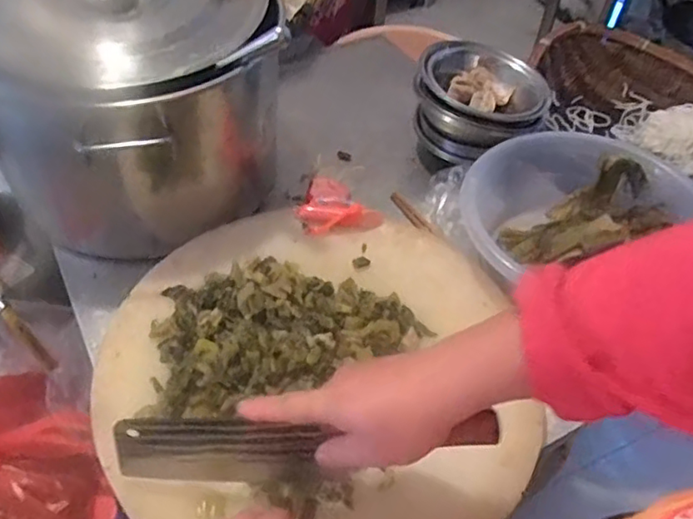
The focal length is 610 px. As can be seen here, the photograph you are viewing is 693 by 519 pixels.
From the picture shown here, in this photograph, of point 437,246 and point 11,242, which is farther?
point 11,242

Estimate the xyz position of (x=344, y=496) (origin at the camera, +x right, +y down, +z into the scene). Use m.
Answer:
(-0.002, 0.190, 0.482)

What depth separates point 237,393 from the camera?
0.53m

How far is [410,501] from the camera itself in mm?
487

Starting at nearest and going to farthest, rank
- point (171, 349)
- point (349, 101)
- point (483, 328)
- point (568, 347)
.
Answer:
point (568, 347)
point (483, 328)
point (171, 349)
point (349, 101)

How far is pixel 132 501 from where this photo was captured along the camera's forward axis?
47.5cm

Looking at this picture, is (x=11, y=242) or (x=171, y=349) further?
(x=11, y=242)

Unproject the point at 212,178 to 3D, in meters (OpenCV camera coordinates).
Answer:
(-0.156, -0.095, 0.703)

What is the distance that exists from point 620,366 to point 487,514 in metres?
0.21

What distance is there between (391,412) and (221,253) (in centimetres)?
35.0

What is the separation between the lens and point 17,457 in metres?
0.79

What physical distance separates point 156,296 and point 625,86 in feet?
3.10

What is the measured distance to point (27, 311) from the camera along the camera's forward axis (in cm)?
95.5

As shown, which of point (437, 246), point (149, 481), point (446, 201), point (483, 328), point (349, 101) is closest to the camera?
point (483, 328)

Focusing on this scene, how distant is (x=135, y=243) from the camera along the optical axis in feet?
2.27

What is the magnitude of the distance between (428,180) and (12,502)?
672 millimetres

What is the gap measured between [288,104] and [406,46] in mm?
739

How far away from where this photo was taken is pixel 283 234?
68.1 cm

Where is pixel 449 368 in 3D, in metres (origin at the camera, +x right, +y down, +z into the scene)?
(0.062, 0.066, 0.364)

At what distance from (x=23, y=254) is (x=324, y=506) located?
0.81 metres

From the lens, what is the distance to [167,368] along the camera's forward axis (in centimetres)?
55.2

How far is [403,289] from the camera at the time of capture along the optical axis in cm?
64.2

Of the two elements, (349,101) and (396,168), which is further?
(349,101)
